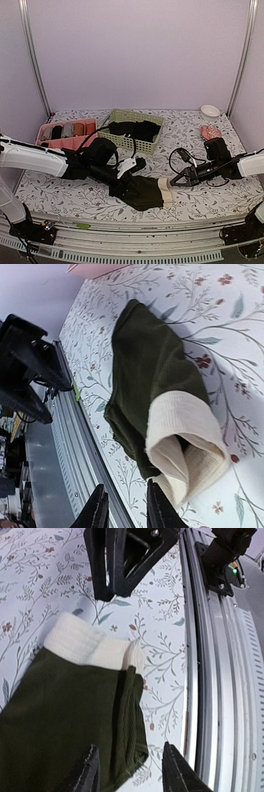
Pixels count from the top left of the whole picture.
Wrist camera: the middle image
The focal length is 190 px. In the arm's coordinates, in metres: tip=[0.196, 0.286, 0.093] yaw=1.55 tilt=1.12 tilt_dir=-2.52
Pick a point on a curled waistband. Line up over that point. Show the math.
Curled waistband: at (184, 429)
Where the gripper would land: (186, 479)
Error right in the image ≈ 0.023 m
Error up in the image ≈ 0.032 m
Image right, in the arm's axes = (cos(yaw), sin(yaw)) = (cos(1.55), sin(1.55)) = (0.021, 1.000)
Image up, in the arm's axes = (-sin(yaw), cos(yaw)) = (-1.000, 0.021)
Move = error right * image right + error up * image up = 0.023 * (0.021, 1.000) + 0.032 * (-1.000, 0.021) = (-0.032, 0.024) m
Goal = tip + move = (0.196, 0.286) + (-0.032, 0.024) = (0.164, 0.310) m
Length of the move = sqrt((-0.032)^2 + 0.024^2) = 0.040 m
Already lined up (within 0.02 m)? 0.040 >= 0.02, so no
